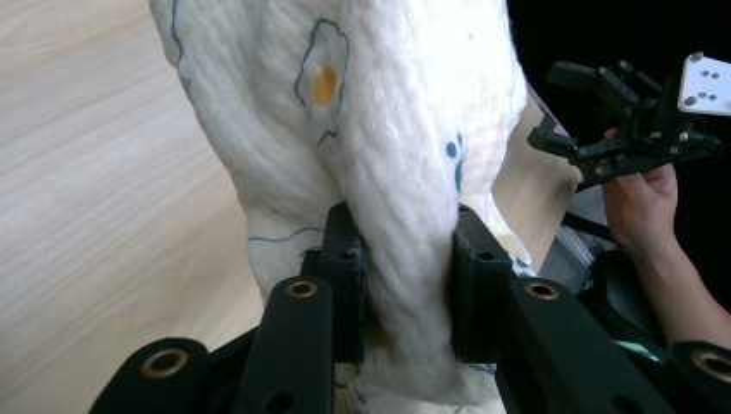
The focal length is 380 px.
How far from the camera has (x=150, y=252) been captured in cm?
22.9

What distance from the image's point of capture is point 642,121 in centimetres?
33.6

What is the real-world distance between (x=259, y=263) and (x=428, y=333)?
0.059m

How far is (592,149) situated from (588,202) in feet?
4.269

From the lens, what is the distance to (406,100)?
3.03 inches

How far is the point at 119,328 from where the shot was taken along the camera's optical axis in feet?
0.696

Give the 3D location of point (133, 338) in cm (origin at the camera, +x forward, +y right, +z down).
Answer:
(21.4, -13.4, 7.6)

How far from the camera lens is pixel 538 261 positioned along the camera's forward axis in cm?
41.1

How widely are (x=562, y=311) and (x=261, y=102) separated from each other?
0.082m

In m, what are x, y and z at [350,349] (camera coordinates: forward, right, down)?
(0.080, -0.003, 0.030)

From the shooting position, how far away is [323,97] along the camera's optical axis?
0.088m

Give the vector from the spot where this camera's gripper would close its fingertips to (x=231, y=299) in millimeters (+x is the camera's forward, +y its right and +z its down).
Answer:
(132, -98, 53)

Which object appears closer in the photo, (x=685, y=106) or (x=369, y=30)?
(x=369, y=30)

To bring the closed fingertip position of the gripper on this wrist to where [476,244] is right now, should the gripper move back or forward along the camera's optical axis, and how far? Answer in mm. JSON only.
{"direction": "back", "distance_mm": 34}

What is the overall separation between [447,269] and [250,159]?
58mm

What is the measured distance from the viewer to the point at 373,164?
0.260 ft

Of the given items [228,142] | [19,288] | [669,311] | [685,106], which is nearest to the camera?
[228,142]

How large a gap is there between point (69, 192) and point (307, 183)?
19.3 cm

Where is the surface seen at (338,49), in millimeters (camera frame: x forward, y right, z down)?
(81, -6, -34)

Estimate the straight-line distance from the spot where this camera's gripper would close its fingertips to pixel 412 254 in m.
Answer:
0.031

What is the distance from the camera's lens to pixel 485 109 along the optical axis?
0.100m

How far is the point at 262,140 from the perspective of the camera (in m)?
0.098

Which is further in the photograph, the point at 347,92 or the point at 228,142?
the point at 228,142

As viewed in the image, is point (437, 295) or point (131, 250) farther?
point (131, 250)

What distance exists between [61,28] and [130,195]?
113mm

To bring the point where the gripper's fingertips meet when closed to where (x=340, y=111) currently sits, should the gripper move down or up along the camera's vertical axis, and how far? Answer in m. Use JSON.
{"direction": "up", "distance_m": 0.028}

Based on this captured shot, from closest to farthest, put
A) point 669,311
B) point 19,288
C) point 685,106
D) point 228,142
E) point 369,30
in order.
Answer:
1. point 369,30
2. point 228,142
3. point 19,288
4. point 685,106
5. point 669,311
